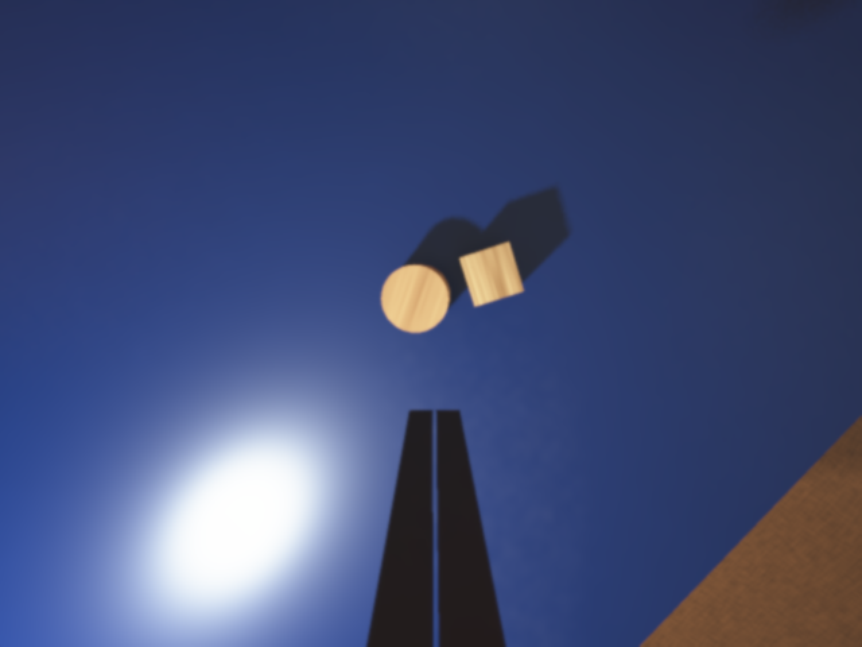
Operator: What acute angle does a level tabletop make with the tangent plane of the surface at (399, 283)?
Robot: 0°
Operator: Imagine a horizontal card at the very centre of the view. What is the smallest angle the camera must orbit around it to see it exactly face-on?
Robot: 10°
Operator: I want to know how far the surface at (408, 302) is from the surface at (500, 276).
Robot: 4.6 cm
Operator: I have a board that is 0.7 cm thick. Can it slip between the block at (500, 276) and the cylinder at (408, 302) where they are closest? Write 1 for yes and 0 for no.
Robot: 1
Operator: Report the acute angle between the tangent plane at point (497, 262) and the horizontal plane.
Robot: 0°
